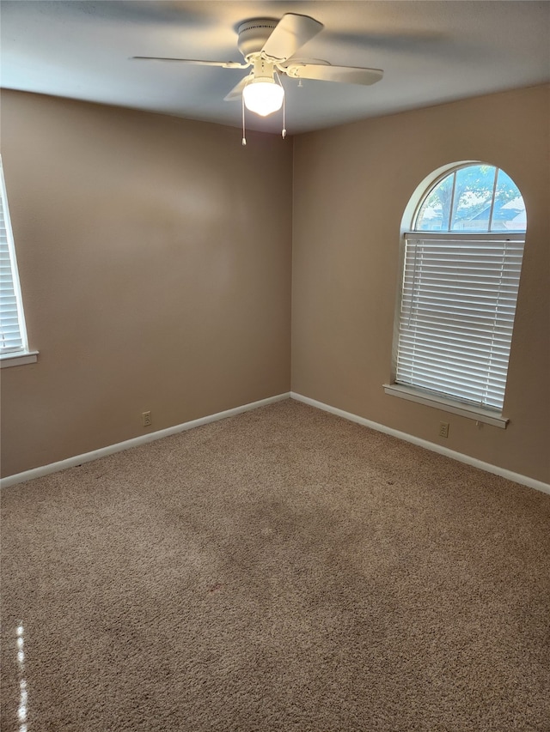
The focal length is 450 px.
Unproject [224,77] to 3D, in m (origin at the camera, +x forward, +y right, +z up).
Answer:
(2.35, -0.26, 1.50)

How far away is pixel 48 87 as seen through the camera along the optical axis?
257 cm

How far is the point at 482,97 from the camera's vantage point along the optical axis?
2781 mm

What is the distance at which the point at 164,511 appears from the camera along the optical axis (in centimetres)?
279

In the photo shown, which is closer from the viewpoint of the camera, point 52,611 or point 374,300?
point 52,611

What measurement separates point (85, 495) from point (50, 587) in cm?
81

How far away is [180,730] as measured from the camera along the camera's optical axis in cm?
156

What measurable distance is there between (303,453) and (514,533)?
4.93 ft

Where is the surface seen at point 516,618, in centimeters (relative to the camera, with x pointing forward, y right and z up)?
(200, 106, -112)

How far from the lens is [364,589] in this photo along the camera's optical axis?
217 centimetres

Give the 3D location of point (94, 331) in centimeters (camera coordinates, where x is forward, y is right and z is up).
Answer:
(323, -128, 24)

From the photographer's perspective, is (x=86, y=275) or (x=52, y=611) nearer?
(x=52, y=611)

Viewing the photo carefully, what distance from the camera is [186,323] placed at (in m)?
3.70

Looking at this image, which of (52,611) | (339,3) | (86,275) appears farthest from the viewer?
(86,275)

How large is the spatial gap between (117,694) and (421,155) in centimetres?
346

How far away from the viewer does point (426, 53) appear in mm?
2047

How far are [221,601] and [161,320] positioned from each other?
2147mm

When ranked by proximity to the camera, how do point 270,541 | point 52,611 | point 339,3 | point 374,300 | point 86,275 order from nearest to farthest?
point 339,3 < point 52,611 < point 270,541 < point 86,275 < point 374,300

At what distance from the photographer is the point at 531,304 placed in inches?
111

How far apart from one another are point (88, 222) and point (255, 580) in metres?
2.48

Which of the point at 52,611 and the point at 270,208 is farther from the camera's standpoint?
the point at 270,208

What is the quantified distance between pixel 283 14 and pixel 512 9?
83 cm

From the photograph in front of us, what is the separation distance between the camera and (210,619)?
2008mm
